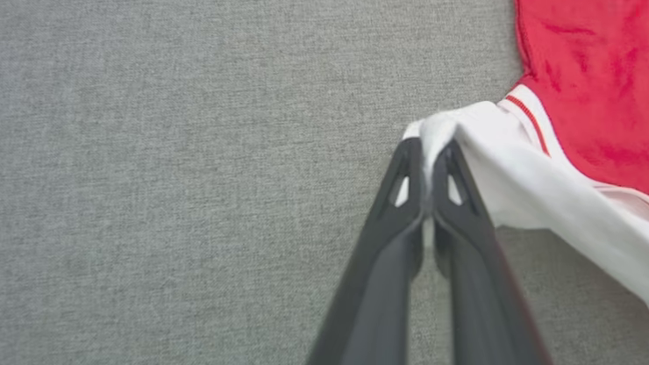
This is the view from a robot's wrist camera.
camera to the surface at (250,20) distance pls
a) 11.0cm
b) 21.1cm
b
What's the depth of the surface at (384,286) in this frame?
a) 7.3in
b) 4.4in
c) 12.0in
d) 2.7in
d
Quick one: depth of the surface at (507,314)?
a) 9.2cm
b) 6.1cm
b
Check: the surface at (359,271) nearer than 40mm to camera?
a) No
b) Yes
a
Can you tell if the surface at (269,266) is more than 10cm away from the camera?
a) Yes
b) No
a
